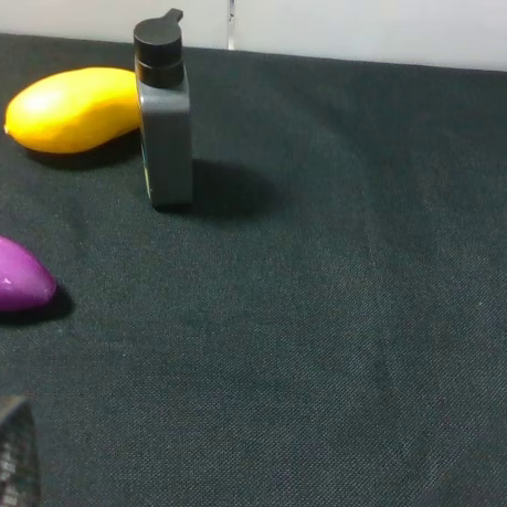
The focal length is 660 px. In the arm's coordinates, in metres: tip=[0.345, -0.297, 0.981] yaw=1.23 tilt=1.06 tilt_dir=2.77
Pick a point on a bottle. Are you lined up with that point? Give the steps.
Bottle: at (161, 80)
Spot straight below the gripper: below the image
Error right in the image ≈ -0.069 m
Error up in the image ≈ 0.328 m
Image right, in the arm's axes = (cos(yaw), sin(yaw)) = (cos(1.23), sin(1.23)) = (0.334, 0.942)
Image up, in the arm's axes = (-sin(yaw), cos(yaw)) = (-0.942, 0.334)
Move = error right × image right + error up × image up = -0.069 × (0.334, 0.942) + 0.328 × (-0.942, 0.334) = (-0.332, 0.045) m
Target = tip + move = (0.345, -0.297) + (-0.332, 0.045) = (0.013, -0.252) m
Length of the move = √((-0.332)² + 0.045²) = 0.335 m
Lined up (within 0.02 m)? 0.335 ≥ 0.02, so no
